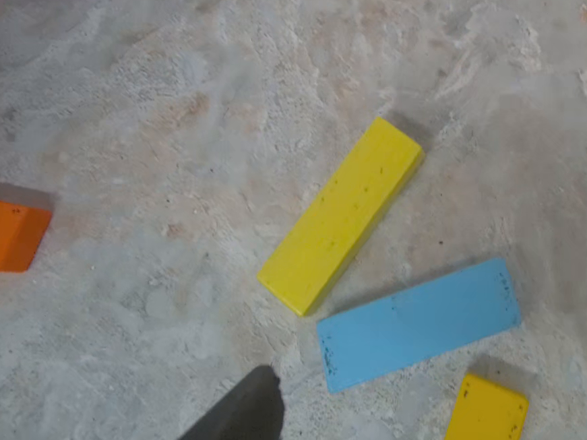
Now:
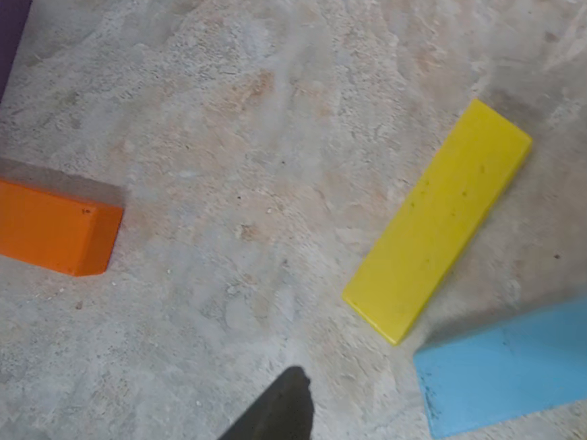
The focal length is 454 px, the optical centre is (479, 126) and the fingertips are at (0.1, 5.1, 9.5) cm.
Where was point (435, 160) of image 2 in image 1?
[343, 165]
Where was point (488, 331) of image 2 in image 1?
[381, 299]
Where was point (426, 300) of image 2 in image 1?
[330, 278]
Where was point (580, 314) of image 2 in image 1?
[456, 286]
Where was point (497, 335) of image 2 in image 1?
[387, 301]
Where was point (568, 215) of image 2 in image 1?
[450, 210]
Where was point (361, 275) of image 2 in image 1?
[275, 261]
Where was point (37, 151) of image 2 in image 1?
out of view
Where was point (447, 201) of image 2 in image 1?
[351, 195]
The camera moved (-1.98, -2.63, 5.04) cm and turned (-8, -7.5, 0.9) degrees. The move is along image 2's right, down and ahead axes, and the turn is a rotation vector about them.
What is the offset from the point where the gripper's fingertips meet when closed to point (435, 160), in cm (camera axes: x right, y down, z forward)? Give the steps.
In image 1: (343, 165)
Lens distortion: small
With the camera's turn undone = (343, 165) rotated by (8, 7.5, -0.9) degrees = (406, 103)
Disparity in y = 103 − 160 = -57 px
Pixels from centre = 103 − 126 = -23 px
Depth = (focal length × move down − pixels from centre × move ahead) / disparity = (454 × (-2.63) − (-23) × 5.04) / (-57) = (-1194.02 − (-115.92)) / (-57) = -1078.1 / (-57) = 18.9 cm
Right of the camera = (x − centre x) × depth / focal length = (435 − 479) × 18.9 / 454 = -1.8 cm
Down from the camera = (y − centre y) × depth / focal length = (160 − 126) × 18.9 / 454 = 1.4 cm
From the fingertips = (right, down, depth) − fingertips = (-1.8, 1.4, 18.9) − (0.1, 5.1, 9.5) = (-1.9, -3.7, 9.4) cm
Is that point where the fingertips would close? no
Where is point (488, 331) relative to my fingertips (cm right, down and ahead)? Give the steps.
In image 1: (381, 299)
Lens distortion: small
With the camera's turn undone = (381, 299) rotated by (8, 7.5, -0.9) degrees = (447, 228)
Disparity in y = 228 − 331 = -103 px
Pixels from centre = 228 − 126 = 102 px
Depth = (focal length × move down − pixels from centre × move ahead) / disparity = (454 × (-2.63) − 102 × 5.04) / (-103) = (-1194.02 − 514.08) / (-103) = -1708.1 / (-103) = 16.6 cm
Right of the camera ≈ 0.4 cm
Down from the camera ≈ 6.9 cm
From the fingertips = (right, down, depth) − fingertips = (0.4, 6.9, 16.6) − (0.1, 5.1, 9.5) = (0.3, 1.8, 7.1) cm
Is that point where the fingertips would close? no
